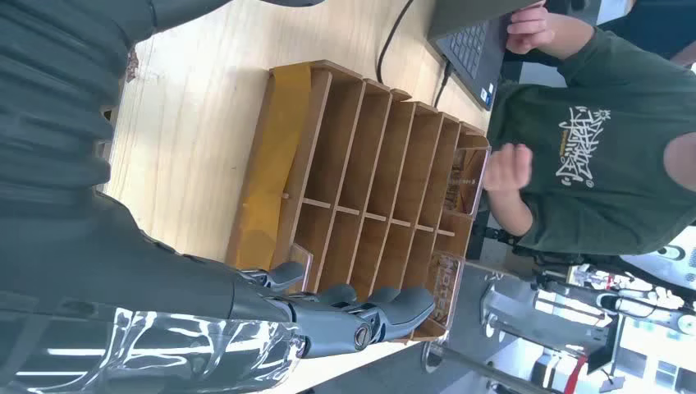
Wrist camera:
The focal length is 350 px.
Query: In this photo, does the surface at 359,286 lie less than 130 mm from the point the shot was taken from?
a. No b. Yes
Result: a
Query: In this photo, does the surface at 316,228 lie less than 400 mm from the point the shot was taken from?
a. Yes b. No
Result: a
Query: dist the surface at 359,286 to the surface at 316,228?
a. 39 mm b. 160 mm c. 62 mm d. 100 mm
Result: c
